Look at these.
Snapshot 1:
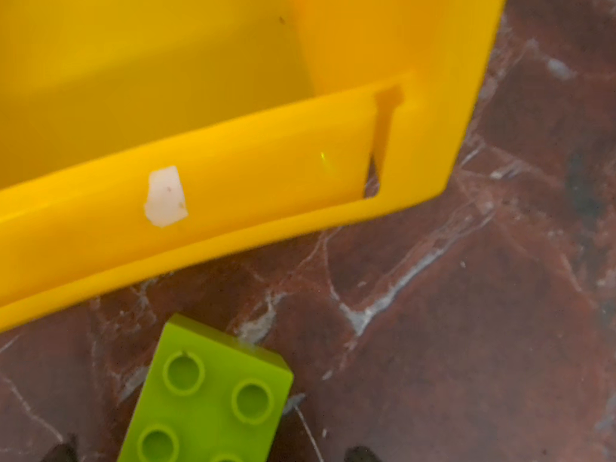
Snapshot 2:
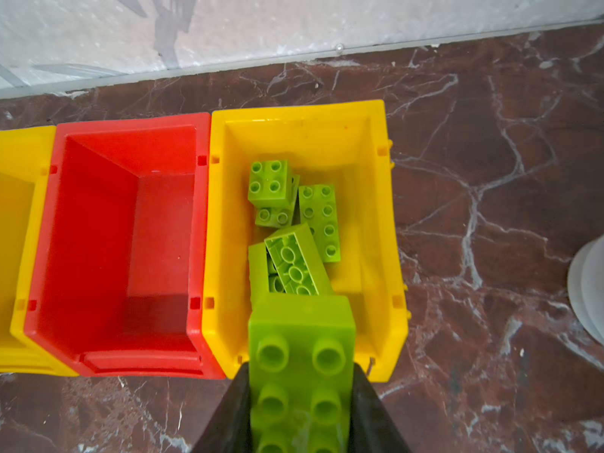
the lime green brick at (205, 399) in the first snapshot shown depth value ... 88 millimeters
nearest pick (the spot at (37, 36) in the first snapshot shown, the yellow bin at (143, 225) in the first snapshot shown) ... the yellow bin at (143, 225) in the first snapshot shown
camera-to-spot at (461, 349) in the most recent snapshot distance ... 214 millimeters
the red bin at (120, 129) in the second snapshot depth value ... 184 millimeters
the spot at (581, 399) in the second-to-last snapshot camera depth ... 130 millimeters
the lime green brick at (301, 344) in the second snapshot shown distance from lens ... 74 millimeters
